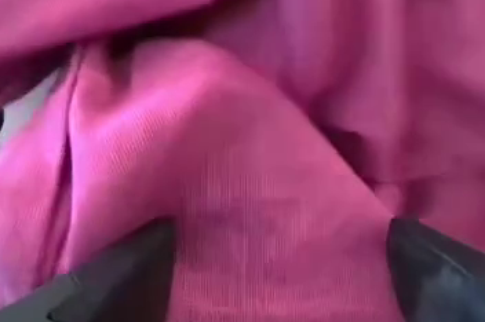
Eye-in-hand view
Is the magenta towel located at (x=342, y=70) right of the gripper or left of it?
Right.
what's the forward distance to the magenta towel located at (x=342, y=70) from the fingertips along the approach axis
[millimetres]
22 millimetres.
